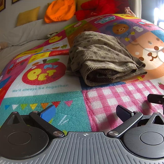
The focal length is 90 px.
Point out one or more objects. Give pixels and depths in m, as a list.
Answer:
- play mat (62, 100): 0.169 m
- folded corduroy garment (101, 58): 0.212 m

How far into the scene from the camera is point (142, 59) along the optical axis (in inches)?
11.33

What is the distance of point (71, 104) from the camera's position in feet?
0.533

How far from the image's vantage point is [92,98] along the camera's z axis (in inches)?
6.79

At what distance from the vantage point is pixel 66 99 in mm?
173

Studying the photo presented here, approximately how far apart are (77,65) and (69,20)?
2.969 feet

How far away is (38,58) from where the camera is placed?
33.1 centimetres

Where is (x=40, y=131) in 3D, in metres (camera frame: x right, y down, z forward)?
(-0.032, 0.038, 0.060)

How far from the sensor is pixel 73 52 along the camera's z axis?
26.2 centimetres

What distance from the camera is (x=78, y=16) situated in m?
0.802

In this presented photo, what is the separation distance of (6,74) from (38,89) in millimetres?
322

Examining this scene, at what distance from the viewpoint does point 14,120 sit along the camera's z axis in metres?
0.076

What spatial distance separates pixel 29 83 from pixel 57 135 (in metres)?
0.188

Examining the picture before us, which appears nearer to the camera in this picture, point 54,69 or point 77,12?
point 54,69

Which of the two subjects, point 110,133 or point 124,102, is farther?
point 124,102

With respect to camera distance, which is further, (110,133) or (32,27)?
(32,27)

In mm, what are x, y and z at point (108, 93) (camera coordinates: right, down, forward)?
(53, 23, 182)

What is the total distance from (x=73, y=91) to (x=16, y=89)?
5.57 inches
